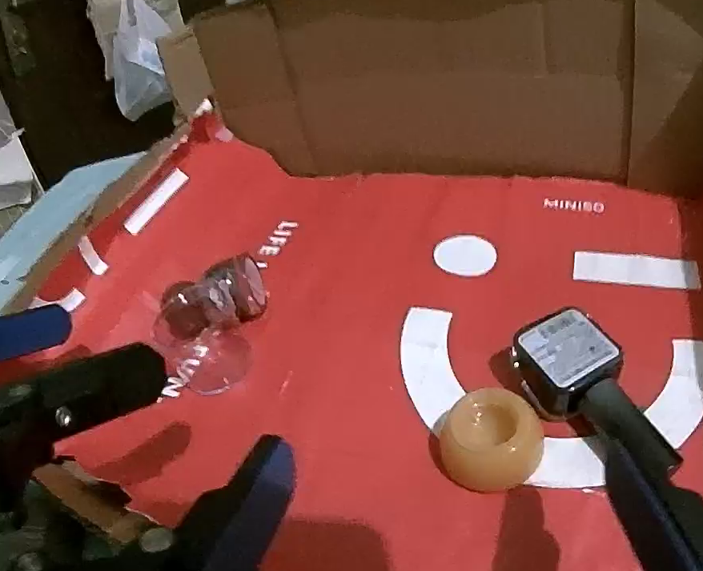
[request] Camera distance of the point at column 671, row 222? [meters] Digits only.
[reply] 0.227
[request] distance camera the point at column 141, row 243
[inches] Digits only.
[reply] 11.3
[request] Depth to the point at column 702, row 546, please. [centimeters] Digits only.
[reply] 5.6
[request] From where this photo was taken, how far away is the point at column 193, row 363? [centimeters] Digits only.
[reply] 22.9
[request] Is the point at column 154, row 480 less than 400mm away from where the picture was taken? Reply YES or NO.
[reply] YES
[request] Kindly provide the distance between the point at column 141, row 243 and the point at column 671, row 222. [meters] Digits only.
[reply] 0.312
